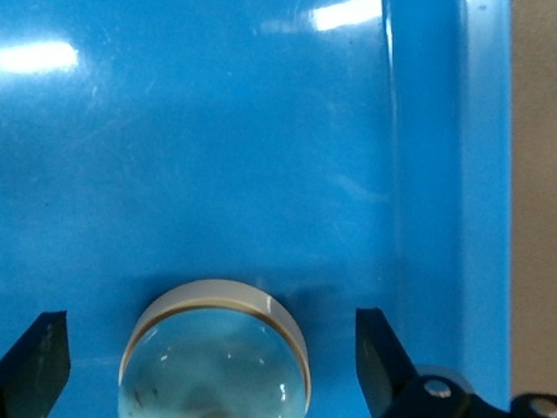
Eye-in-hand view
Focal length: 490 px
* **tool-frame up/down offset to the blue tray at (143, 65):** Up 8 centimetres.
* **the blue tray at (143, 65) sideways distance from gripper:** Left 2 centimetres.
